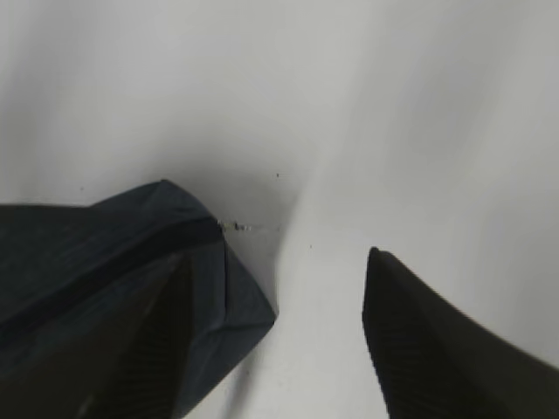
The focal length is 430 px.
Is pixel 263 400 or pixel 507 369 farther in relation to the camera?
pixel 263 400

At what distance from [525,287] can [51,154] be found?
0.35 metres

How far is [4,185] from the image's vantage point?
1.128 ft

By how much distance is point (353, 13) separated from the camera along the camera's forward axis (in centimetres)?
31.2

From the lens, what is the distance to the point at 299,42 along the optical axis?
316 millimetres

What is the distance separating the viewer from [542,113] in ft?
0.91

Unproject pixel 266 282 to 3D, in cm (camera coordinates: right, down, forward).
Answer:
(-1.0, 6.1, 29.4)

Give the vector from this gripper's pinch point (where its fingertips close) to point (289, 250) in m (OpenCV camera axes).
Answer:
(0.007, 0.014, 0.173)

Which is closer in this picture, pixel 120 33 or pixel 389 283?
pixel 389 283

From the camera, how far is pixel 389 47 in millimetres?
303

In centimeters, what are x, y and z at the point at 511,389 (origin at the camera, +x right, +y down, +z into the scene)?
(3.3, 2.8, 6.1)

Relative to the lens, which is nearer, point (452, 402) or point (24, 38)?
point (452, 402)

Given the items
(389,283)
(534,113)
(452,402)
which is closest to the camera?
(452,402)

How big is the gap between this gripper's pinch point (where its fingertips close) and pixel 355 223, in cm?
17.5

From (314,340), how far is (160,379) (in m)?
0.20

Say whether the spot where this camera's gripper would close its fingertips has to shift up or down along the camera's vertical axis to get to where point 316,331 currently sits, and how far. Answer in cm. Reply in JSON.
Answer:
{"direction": "down", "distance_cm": 6.6}

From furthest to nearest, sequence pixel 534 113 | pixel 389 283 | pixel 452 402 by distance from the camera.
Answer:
pixel 534 113 > pixel 389 283 > pixel 452 402

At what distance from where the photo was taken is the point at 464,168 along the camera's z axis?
0.28m

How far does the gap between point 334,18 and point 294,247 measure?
0.17 meters

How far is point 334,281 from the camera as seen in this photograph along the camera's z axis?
11.27 inches

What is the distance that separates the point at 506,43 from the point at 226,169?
8.21 inches

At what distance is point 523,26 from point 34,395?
0.33m

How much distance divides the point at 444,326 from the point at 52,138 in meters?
0.34

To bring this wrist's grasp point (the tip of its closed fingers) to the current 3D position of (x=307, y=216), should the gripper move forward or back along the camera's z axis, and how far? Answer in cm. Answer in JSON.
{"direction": "forward", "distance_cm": 17.4}

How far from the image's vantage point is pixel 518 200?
10.74 inches

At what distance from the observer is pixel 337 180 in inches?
11.62

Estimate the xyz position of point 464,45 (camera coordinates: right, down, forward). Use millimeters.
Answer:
(124, -100, 293)
